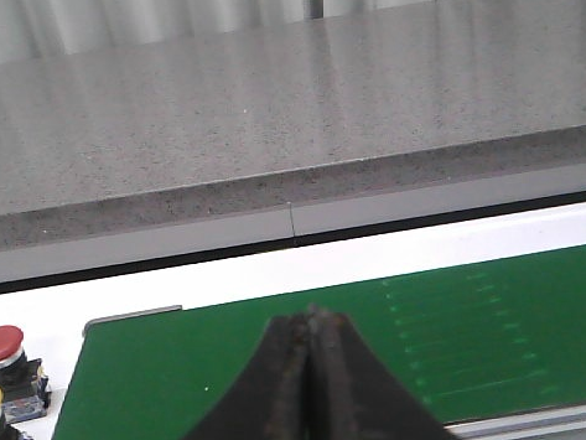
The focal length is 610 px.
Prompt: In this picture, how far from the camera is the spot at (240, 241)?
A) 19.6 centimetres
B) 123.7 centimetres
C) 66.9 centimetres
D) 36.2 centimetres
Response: C)

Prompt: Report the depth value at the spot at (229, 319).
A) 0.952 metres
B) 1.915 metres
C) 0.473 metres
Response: C)

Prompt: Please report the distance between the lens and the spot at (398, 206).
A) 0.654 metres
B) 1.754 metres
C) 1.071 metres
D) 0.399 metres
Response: A)

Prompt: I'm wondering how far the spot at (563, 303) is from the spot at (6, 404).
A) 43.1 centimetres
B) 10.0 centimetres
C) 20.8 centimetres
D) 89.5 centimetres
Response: A)

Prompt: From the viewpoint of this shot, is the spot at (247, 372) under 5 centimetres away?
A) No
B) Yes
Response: A)

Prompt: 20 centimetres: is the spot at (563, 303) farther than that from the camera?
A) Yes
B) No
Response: A)

